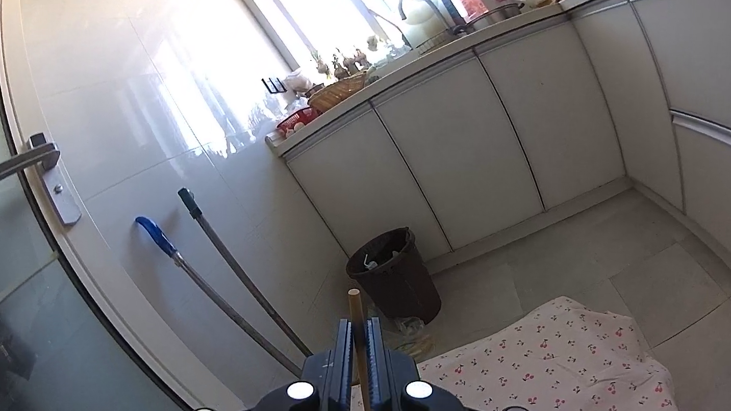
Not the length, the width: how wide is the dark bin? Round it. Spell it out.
Twenty-one centimetres
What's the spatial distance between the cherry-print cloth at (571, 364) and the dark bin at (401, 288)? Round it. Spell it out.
Sixty-six centimetres
